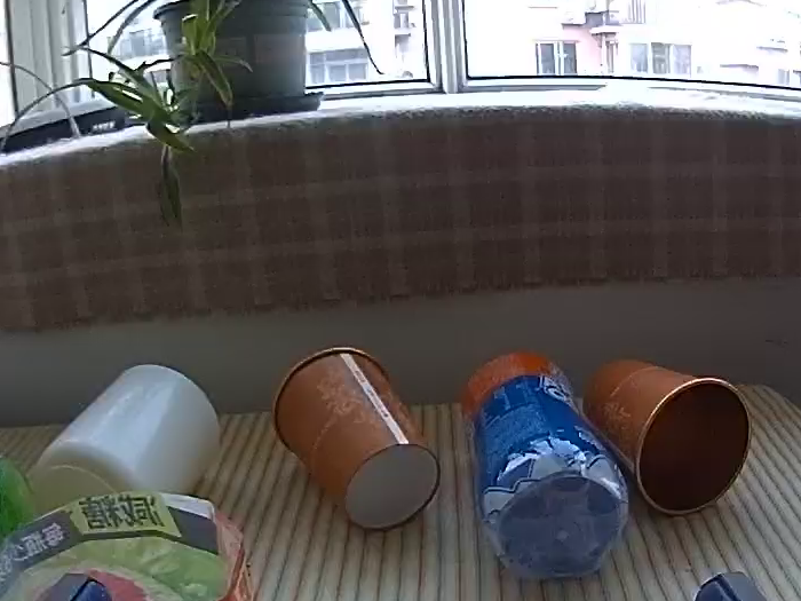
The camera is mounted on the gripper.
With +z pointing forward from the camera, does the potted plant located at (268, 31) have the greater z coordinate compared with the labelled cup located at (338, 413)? yes
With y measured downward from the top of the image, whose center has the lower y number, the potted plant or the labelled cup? the potted plant
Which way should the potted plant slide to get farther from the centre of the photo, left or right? left
